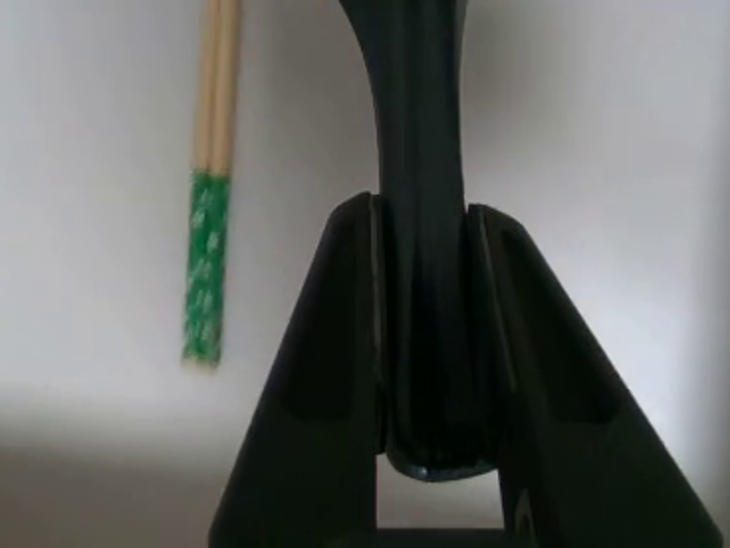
Prompt: Distance of the point at 16,308 from the lens? Answer in inches. Return JSON.
Response: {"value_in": 10.0}

Prompt: Distance of the point at 18,253 from the lens? Answer in inches. Return JSON.
Response: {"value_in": 9.8}

Prompt: Distance of the point at 239,134 from the lens? Answer in inches. Return JSON.
Response: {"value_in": 9.2}

Prompt: Distance of the point at 689,267 from the lens? Answer in inches. Return JSON.
Response: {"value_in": 9.0}

Prompt: Distance of the point at 155,364 from the lens? Answer in inches. Return JSON.
Response: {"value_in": 9.9}

Prompt: Distance of the point at 558,151 from the lens? Answer in inches. Return JSON.
Response: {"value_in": 9.0}

